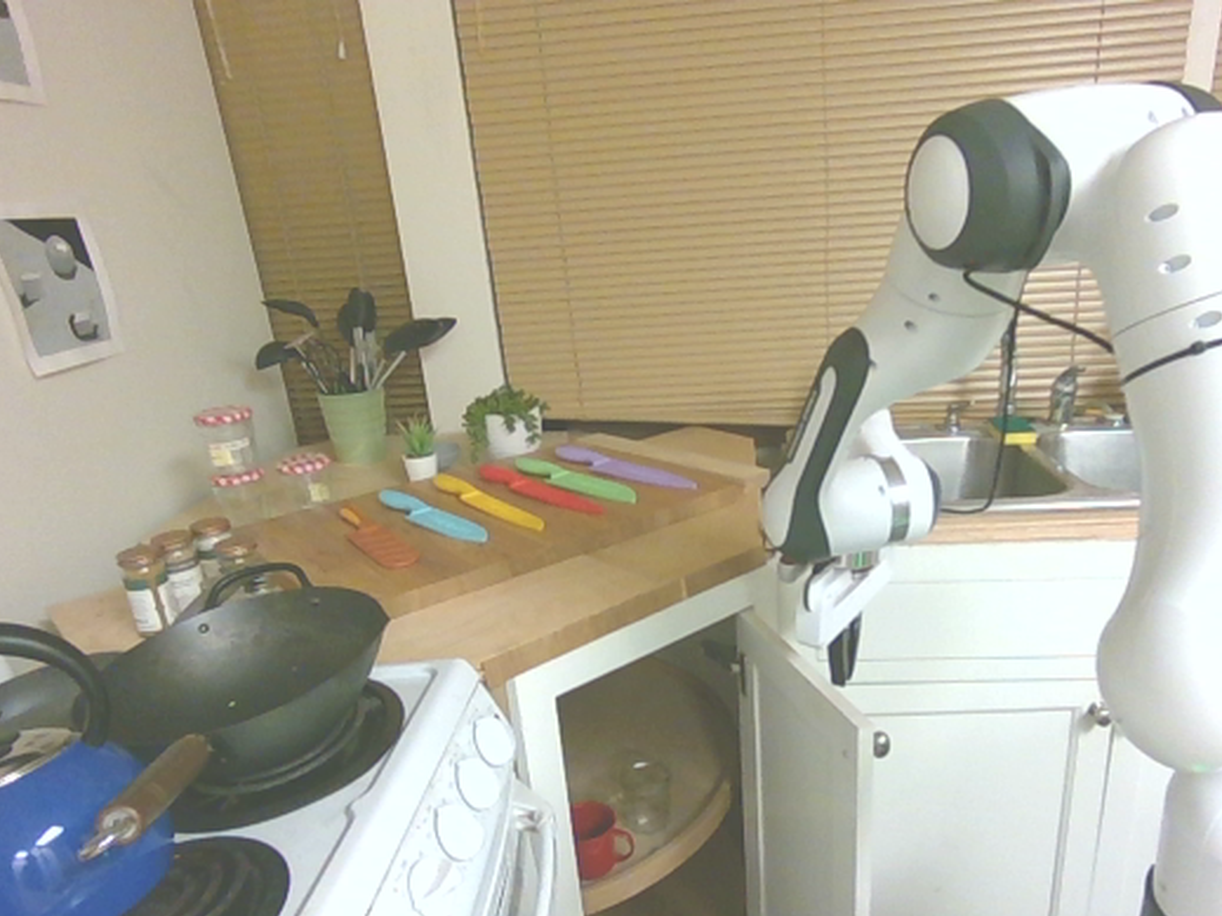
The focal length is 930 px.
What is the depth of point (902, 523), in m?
0.92
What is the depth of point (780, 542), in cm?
92.3
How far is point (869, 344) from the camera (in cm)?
78.2
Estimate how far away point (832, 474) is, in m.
0.86
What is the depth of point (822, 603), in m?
1.02
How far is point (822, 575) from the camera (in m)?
1.03
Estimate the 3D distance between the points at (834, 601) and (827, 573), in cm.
3.4
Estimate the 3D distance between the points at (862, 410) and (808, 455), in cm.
7.1
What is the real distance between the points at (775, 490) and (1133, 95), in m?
0.44
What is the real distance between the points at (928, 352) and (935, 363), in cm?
1.4
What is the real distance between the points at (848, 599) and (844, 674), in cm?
11.2
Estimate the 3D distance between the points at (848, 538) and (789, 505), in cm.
7.0
